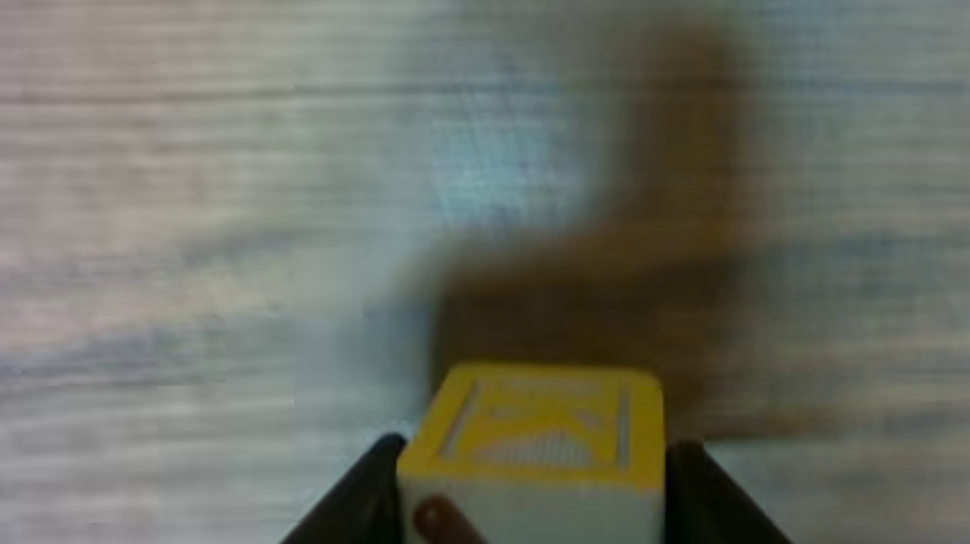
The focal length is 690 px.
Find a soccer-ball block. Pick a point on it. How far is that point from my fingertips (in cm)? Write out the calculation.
Where the fingertips would meet: at (559, 475), depth ≈ 9.5 cm
Soccer-ball block: at (536, 451), depth ≈ 8.2 cm
Ahead = object depth − fingertip depth = 8.2 − 9.5 = -1.3 cm
Right of the fingertips ≈ -0.3 cm
Down from the fingertips ≈ -0.8 cm
Total distance = √(ahead² + right² + down²) = √((-1.3)² + (-0.3)² + (-0.8)²) = 1.6 cm
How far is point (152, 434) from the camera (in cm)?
11.4
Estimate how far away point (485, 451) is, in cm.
8.2
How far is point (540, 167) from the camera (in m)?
0.099
